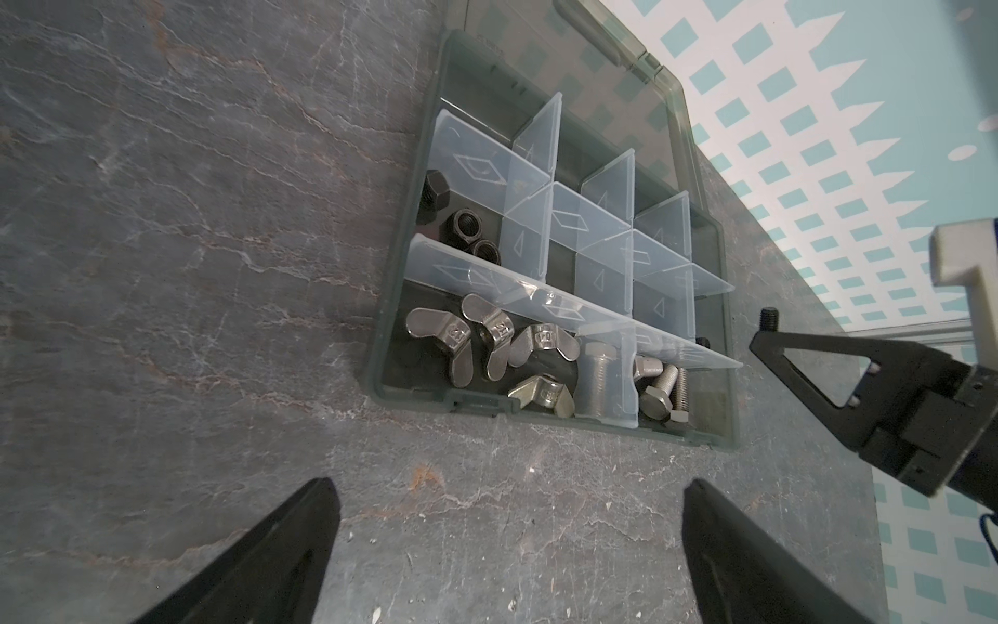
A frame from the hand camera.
Q: For an observer way out past the dark nut at x=483, y=245 and the lid at x=563, y=42, facing the camera, which would be the foreground object, the dark nut at x=483, y=245 or the lid at x=563, y=42?
A: the lid
Q: Suppose a haze effect is added that grows stronger toward the bottom of the picture; which of the lid at x=563, y=42 or the dark nut at x=483, y=245 looks hazier?
A: the dark nut
